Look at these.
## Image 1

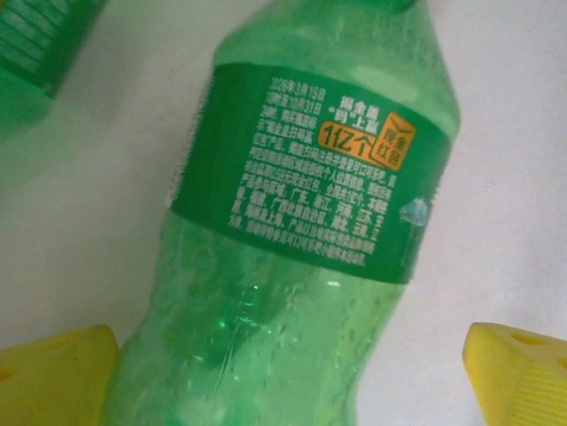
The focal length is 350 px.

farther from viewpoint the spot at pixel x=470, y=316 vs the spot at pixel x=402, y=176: The spot at pixel x=470, y=316.
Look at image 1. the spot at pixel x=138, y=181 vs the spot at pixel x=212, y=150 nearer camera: The spot at pixel x=212, y=150.
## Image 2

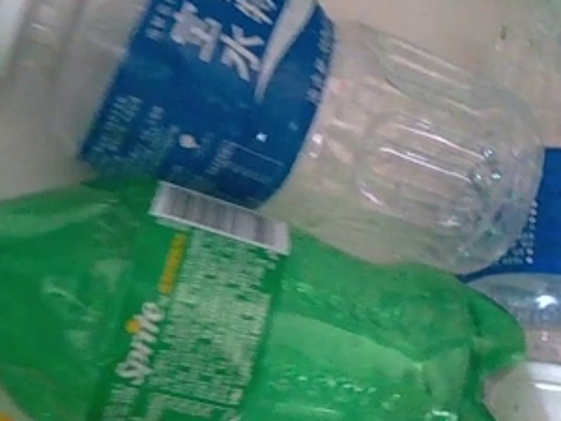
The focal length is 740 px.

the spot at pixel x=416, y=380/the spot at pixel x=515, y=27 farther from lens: The spot at pixel x=515, y=27.
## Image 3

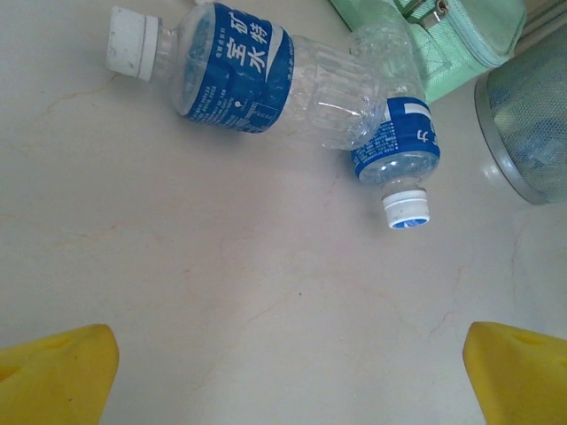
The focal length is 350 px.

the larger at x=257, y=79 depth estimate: 179 mm.
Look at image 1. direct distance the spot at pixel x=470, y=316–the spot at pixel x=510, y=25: 118 mm.
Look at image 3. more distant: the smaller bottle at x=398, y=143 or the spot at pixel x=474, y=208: The spot at pixel x=474, y=208.
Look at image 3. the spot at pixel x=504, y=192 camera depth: 446 mm.
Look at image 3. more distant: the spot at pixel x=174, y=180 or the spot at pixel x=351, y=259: The spot at pixel x=351, y=259.
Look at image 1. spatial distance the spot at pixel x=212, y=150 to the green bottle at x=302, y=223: 21 mm.
